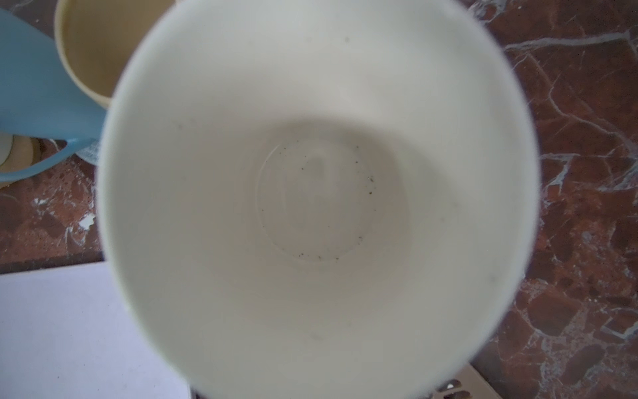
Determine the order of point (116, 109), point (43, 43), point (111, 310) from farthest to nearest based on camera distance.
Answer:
point (111, 310) > point (43, 43) > point (116, 109)

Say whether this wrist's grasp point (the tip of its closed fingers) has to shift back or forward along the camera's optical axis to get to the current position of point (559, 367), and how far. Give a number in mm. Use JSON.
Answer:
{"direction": "forward", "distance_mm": 90}

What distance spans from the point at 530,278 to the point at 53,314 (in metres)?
0.477

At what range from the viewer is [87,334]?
24.2 centimetres

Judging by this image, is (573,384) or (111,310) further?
(111,310)

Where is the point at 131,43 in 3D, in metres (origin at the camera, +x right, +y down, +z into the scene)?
(-0.136, -0.113, 0.172)

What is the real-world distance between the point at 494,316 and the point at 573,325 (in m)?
0.241

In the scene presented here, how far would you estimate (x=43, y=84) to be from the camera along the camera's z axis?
0.168 metres

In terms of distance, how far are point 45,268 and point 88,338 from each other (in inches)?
3.59

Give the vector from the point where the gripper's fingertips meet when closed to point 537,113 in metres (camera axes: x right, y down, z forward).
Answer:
(0.192, -0.119, 0.094)

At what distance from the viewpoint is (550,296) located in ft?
0.609

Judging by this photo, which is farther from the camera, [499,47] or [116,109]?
[499,47]

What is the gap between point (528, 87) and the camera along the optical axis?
0.190m

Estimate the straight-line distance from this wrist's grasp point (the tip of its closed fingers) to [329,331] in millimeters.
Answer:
34

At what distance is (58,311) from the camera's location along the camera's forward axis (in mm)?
247

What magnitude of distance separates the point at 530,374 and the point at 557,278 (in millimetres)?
77

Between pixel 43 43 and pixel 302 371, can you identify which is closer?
pixel 302 371

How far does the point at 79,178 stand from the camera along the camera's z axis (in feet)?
0.817

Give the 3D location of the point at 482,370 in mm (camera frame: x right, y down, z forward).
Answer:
(147, 135, 191)

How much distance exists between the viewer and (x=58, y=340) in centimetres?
24.7

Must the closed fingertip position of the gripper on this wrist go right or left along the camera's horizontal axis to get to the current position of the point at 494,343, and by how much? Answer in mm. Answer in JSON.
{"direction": "right", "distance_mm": 157}

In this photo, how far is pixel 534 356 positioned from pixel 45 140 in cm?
52.7

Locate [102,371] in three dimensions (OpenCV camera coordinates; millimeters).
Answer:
(-222, 170, 239)

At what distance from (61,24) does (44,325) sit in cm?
29.4

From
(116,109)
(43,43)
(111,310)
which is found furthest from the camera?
(111,310)

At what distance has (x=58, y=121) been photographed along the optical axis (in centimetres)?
18.7

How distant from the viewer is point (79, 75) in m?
0.140
